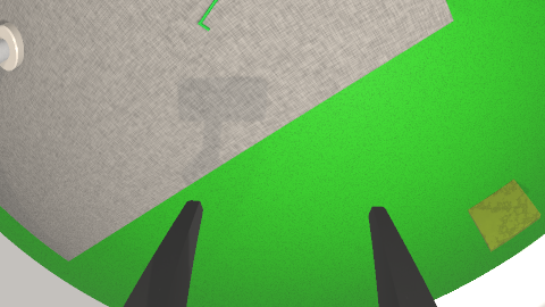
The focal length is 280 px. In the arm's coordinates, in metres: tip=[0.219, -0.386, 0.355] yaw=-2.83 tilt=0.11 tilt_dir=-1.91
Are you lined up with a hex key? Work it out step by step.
Hex key: at (207, 13)
Spot straight below the gripper: (277, 26)
Offset right in the image ~ -0.093 m
Offset up in the image ~ 0.022 m
Image right, in the arm's axes = (cos(yaw), sin(yaw)) = (cos(-2.83), sin(-2.83)) = (-0.952, -0.307)
Image up, in the arm's axes = (-sin(yaw), cos(yaw)) = (0.307, -0.952)
Move = offset right * image right + offset up * image up = -0.093 * (-0.952, -0.307) + 0.022 * (0.307, -0.952) = (0.095, 0.008) m
New position = tip + move = (0.219, -0.386) + (0.095, 0.008) = (0.314, -0.378) m
Distance to move = sqrt(0.095**2 + 0.008**2) = 0.095 m
Lined up (within 0.02 m)? 0.095 >= 0.02, so no
